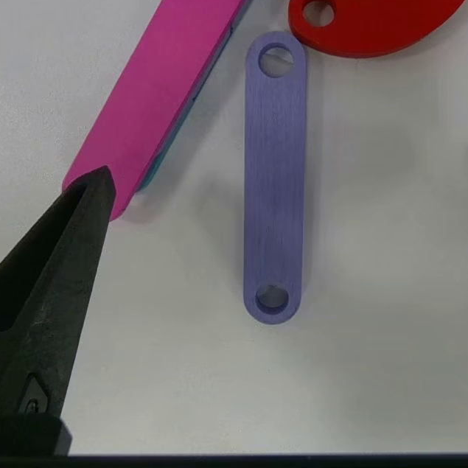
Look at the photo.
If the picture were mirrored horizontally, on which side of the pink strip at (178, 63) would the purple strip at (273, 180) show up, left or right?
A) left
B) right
A
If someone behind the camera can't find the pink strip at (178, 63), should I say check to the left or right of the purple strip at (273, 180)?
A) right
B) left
B
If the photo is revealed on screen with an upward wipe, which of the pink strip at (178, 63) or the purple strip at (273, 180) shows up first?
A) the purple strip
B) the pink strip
A
